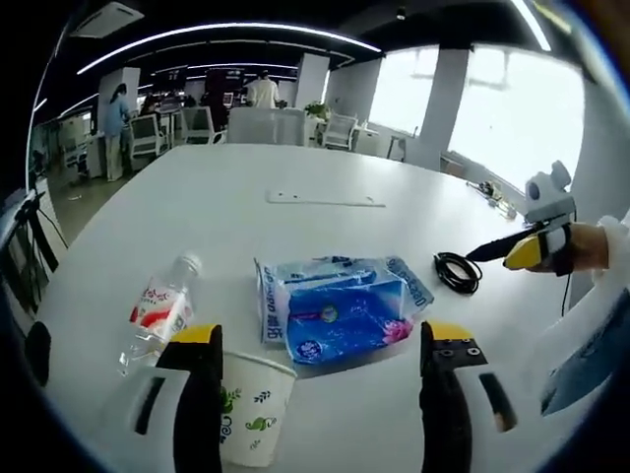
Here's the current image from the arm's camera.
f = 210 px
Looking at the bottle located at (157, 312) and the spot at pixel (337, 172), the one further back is the spot at pixel (337, 172).
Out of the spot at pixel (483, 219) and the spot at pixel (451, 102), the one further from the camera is the spot at pixel (451, 102).
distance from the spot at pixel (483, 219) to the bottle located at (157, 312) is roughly 96.4 cm
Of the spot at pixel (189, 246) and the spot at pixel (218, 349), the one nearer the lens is the spot at pixel (218, 349).
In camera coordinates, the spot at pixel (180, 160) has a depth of 59.2 cm.
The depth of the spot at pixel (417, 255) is 35.8 cm.
